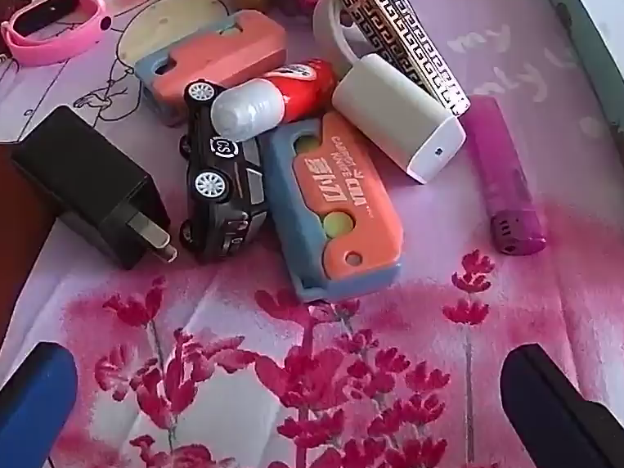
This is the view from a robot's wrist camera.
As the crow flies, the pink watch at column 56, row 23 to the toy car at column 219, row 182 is 8 inches.
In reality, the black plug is 1 inch wide.
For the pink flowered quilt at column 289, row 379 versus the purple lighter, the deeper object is the purple lighter.
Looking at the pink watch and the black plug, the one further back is the pink watch.
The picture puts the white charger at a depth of 7 inches.
